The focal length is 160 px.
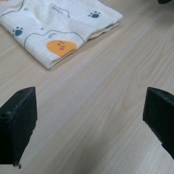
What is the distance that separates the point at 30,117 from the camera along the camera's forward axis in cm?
8.6

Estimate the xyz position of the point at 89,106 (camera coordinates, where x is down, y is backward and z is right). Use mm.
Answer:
(20, -164, 2)

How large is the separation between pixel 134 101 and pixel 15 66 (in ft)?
0.468

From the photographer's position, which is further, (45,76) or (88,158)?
(45,76)

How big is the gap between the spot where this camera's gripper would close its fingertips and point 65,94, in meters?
0.061

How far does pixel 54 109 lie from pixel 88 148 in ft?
0.166

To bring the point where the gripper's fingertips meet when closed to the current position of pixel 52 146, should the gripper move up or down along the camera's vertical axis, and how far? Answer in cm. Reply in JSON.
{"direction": "down", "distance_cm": 4.5}

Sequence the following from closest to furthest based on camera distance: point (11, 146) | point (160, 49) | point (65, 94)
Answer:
point (11, 146) → point (65, 94) → point (160, 49)

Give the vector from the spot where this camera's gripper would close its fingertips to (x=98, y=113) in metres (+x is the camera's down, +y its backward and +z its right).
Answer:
(0.019, -0.047, 0.009)

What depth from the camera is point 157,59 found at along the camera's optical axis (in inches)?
8.59

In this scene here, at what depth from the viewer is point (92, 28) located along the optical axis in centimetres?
21.4

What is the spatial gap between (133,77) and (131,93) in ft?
0.078

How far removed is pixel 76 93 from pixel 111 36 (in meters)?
0.114

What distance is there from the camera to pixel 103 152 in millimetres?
139

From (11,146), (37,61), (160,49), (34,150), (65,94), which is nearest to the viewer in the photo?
(11,146)

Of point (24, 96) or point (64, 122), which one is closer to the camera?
point (24, 96)

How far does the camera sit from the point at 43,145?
0.447 ft

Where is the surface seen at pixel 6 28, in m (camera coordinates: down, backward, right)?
(-0.082, -0.212, -0.113)

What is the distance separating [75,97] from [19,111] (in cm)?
9.8

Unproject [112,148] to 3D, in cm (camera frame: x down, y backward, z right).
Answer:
(5.6, -14.3, 2.3)

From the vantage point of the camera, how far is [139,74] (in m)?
0.198

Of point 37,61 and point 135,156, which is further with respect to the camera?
point 37,61

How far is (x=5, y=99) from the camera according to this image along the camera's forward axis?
0.513 feet

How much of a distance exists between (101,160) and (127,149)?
0.027 metres

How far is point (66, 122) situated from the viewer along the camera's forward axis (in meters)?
0.151

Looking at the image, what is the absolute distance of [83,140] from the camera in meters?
0.143

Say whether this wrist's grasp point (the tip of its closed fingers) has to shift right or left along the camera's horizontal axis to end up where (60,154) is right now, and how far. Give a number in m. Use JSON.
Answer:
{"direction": "left", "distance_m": 0.025}
